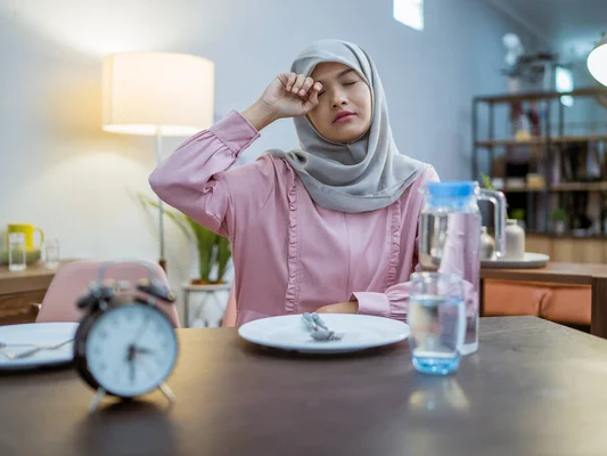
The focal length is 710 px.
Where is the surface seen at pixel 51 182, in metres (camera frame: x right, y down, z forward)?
(-1.03, -0.18, 2.92)

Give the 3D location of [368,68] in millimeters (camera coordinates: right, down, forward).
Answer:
(159, -389, 1749)

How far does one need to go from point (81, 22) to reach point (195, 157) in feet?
5.92

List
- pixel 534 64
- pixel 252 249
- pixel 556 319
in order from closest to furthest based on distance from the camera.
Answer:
pixel 252 249 → pixel 556 319 → pixel 534 64

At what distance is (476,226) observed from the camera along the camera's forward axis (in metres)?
0.93

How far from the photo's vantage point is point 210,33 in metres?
3.71

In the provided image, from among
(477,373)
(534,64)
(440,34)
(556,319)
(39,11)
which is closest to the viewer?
(477,373)

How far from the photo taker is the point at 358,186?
1679 millimetres

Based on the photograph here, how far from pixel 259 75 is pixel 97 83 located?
1.15 meters

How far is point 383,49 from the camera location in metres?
5.23

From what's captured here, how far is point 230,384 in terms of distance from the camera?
31.5 inches

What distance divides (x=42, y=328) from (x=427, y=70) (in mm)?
5209

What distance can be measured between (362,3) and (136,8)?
2140mm

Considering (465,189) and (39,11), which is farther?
(39,11)

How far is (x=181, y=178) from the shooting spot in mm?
1520

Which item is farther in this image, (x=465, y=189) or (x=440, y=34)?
(x=440, y=34)

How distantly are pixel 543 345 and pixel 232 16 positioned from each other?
3208 mm

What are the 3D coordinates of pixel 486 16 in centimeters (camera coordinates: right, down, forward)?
(180, -208, 703)

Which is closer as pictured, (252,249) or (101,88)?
(252,249)

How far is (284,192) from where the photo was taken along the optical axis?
5.58ft

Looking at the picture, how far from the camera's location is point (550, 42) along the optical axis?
29.2 ft

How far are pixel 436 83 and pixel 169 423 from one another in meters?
5.68

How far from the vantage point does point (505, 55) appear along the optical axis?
24.5ft
